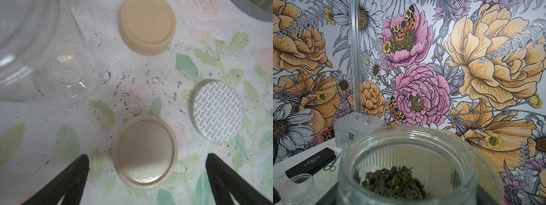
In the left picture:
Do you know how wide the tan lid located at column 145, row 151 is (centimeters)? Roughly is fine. 8 cm.
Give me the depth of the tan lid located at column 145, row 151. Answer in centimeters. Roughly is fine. 14 cm.
